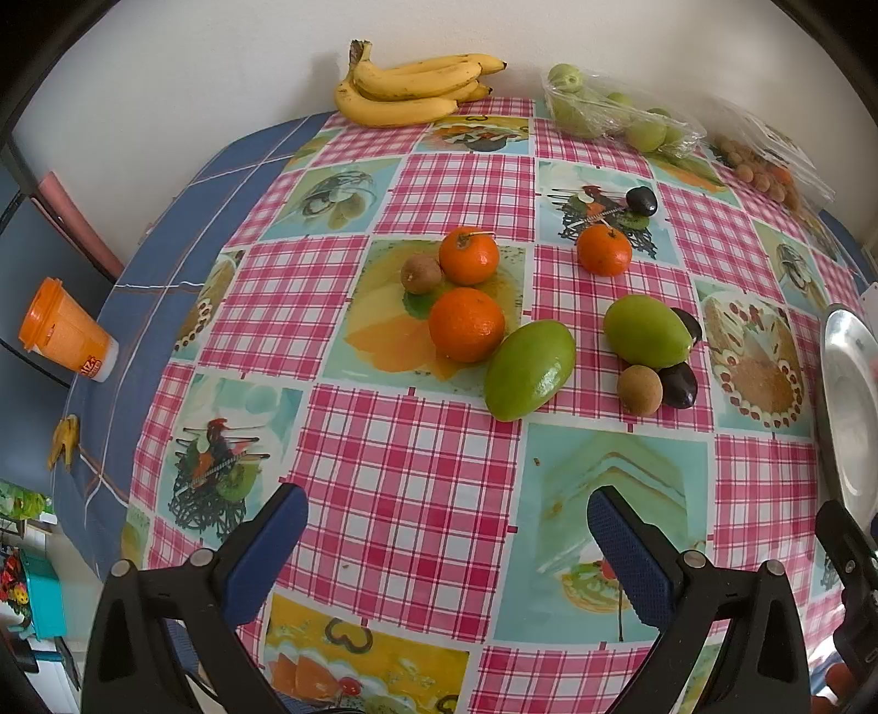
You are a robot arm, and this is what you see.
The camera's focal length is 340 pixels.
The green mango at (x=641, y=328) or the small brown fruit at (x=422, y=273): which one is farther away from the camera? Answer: small brown fruit
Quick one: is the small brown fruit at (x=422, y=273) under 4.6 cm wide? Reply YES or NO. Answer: YES
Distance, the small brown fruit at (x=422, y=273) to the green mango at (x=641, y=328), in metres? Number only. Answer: 0.129
